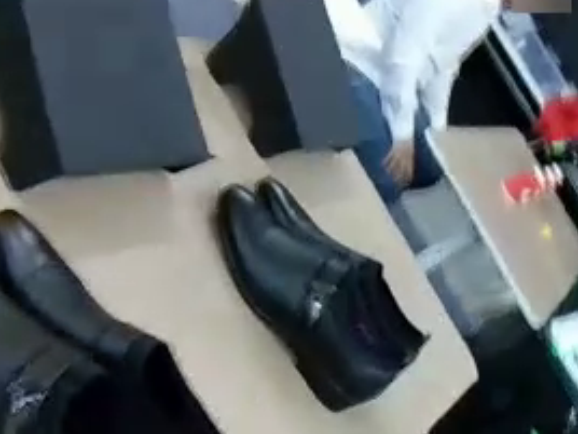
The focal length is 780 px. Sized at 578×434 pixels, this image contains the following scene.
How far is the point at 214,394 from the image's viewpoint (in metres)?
0.69

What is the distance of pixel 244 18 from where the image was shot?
3.266ft

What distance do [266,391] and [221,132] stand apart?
34.8 cm

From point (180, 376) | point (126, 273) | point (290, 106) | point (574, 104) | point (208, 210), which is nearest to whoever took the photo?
point (180, 376)

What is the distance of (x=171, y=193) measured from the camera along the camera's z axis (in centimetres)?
81.4

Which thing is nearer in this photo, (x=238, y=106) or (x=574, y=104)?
(x=238, y=106)

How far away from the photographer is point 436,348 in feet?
3.63

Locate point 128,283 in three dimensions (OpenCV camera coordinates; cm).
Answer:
(-14.4, 5.7, 69.0)

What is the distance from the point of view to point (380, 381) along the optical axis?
78.8cm

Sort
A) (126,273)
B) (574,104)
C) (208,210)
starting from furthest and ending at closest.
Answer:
(574,104) > (208,210) > (126,273)

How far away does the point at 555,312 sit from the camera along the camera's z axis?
2.26 meters

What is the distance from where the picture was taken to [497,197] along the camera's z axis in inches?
86.12

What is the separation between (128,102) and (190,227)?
0.16 metres

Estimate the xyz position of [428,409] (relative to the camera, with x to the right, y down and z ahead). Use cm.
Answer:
(17.9, 24.8, 98.3)

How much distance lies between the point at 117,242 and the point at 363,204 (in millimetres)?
542

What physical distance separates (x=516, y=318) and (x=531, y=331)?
67 mm

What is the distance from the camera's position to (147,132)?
710 millimetres

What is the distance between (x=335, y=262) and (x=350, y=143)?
1.064 feet

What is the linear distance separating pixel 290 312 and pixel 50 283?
0.998ft

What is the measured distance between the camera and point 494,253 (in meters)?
1.97

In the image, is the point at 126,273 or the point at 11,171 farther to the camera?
the point at 126,273

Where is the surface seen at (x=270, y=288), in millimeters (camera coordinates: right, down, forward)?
(-19, 72, 801)

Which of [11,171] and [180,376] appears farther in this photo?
[11,171]
